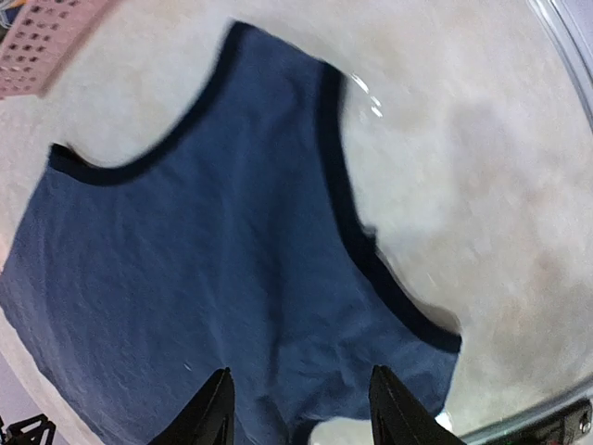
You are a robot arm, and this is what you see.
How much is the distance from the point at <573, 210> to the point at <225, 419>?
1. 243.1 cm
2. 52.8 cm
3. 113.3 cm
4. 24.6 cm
4

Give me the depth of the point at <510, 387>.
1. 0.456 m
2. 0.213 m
2

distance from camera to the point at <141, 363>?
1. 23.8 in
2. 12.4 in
2

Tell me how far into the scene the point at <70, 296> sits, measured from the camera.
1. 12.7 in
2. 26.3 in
1

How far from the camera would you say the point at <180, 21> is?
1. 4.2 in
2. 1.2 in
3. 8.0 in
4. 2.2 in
3

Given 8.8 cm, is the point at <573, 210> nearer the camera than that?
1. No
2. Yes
1

